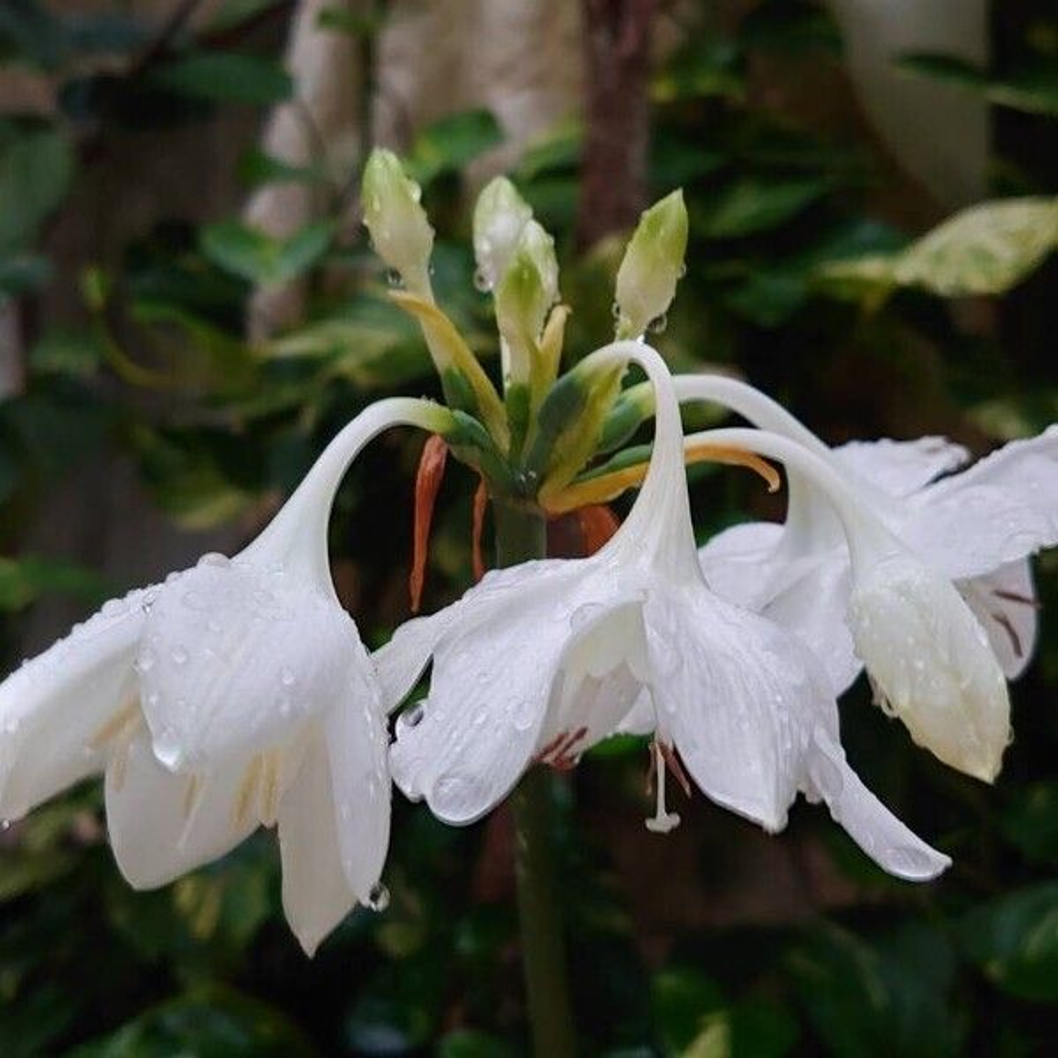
**What's the actual width across the flower bud at (x=931, y=663)? Answer in a sentence.**
My estimate is 1.7cm.

**How much jaw opening does the urceolina amazonica flower at (x=616, y=649) require? Tell me briefly.**
Close to 7.7cm.

**I want to know how far the flower bud at (x=931, y=663) is from the green leaf at (x=205, y=1030). Tell me briefly.**
29.1cm or so.

**Quick one: depth of the orange-brown stem segment at (x=425, y=512)? Answer in a sentence.**
It's roughly 34.0cm from the lens.

**How long is the white petal at (x=492, y=686) physically? Tell me briefly.**
Around 3.7cm long.

**Estimate the physical length of the flower bud at (x=931, y=663) from the picture. Tell me briefly.**
Best guess, 3.3cm.

